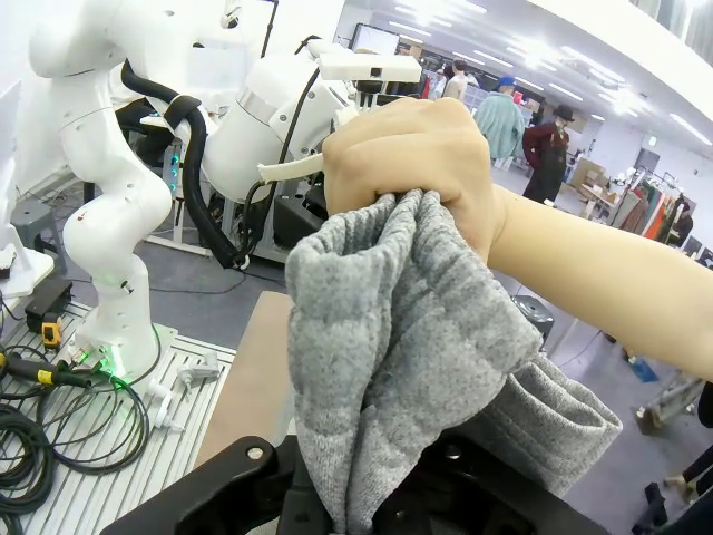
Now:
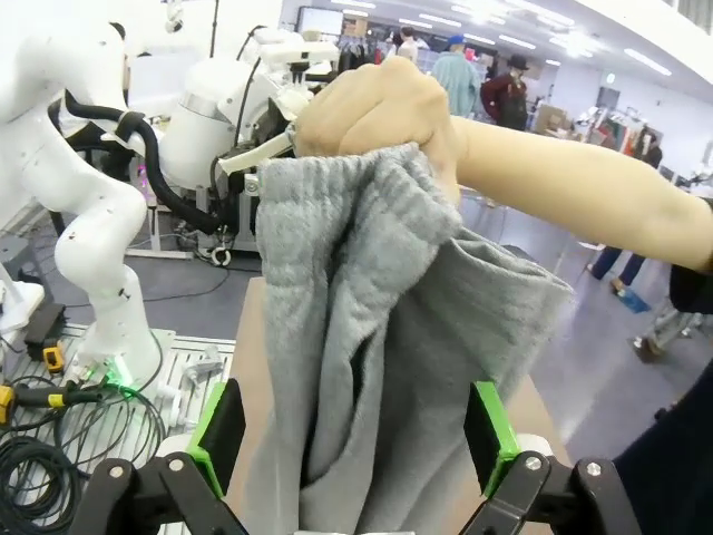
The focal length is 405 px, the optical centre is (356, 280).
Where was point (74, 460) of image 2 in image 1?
[51, 440]
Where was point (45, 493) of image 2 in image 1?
[17, 466]
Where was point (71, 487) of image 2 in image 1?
[44, 466]
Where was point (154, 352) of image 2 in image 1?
[152, 348]
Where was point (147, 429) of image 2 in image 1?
[131, 424]
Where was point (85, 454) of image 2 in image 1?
[64, 436]
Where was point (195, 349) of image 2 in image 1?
[194, 352]
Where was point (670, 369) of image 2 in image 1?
[668, 444]
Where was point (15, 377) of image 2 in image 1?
[9, 344]
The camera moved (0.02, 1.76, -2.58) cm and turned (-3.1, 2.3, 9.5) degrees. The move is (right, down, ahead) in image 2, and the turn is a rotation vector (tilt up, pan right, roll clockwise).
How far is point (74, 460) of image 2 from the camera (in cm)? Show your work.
Same point in image 1: (51, 440)
Lens distortion: too large to triangulate
Estimated depth ≈ 57.9 cm
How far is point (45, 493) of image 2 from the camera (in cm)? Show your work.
Same point in image 1: (17, 466)
Lens distortion: too large to triangulate
Estimated depth ≈ 49.7 cm
